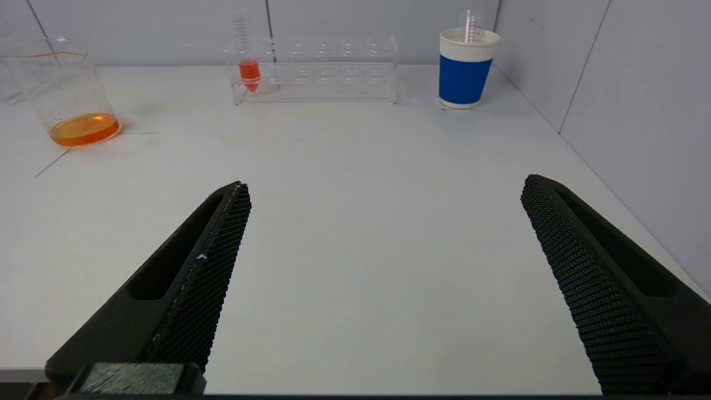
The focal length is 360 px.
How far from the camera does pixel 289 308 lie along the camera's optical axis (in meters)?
0.25

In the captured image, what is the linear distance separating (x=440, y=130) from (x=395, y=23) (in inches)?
11.36

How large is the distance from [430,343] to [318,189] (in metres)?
0.19

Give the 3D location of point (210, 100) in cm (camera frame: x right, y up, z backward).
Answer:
(-21.8, 15.5, -53.3)

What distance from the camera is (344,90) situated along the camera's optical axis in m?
0.53

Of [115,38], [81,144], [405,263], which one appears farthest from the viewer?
[115,38]

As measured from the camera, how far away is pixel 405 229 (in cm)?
31.1

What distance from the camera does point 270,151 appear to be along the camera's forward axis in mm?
416

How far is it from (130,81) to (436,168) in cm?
53.7

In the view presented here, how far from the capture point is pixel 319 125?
1.527 feet

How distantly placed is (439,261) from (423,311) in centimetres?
4.9

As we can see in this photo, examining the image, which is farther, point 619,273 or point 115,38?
point 115,38

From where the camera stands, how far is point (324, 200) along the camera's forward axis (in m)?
0.34

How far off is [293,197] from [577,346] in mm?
254

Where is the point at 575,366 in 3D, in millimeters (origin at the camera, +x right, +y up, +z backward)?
(131, -97, -215)

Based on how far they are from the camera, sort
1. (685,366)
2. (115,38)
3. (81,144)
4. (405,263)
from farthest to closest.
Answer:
1. (115,38)
2. (81,144)
3. (405,263)
4. (685,366)

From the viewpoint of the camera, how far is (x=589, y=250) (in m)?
0.09

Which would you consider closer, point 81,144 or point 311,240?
point 311,240

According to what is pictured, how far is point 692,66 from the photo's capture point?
268mm

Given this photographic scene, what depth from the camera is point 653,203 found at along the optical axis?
30.5cm

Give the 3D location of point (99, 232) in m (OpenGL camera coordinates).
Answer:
(-0.224, -0.024, -0.310)

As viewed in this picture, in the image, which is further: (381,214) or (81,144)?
(81,144)

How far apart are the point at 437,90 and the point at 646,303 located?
530 mm
